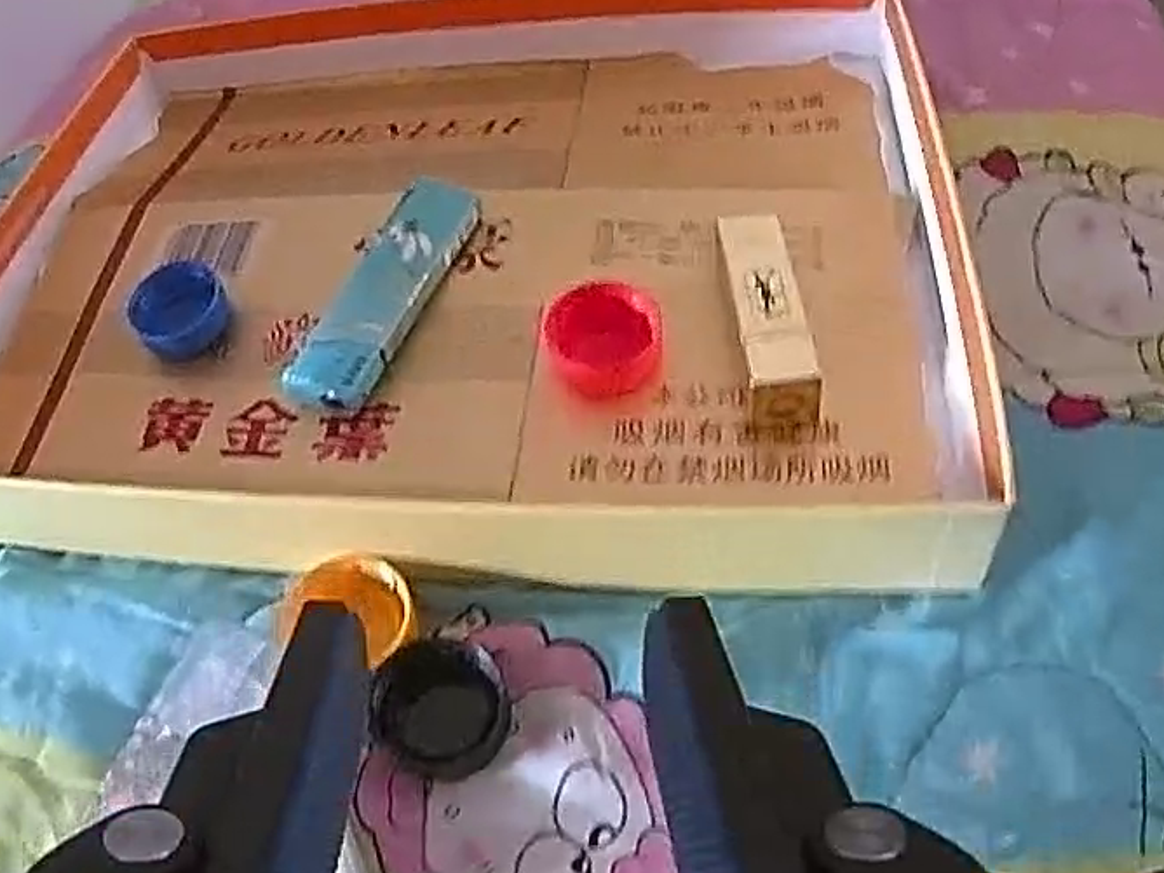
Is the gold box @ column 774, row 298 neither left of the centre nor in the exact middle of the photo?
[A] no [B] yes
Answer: B
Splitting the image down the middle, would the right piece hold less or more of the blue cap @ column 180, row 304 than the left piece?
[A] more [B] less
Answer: B
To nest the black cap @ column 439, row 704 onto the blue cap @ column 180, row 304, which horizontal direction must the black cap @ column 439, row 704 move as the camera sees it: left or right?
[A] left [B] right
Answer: A
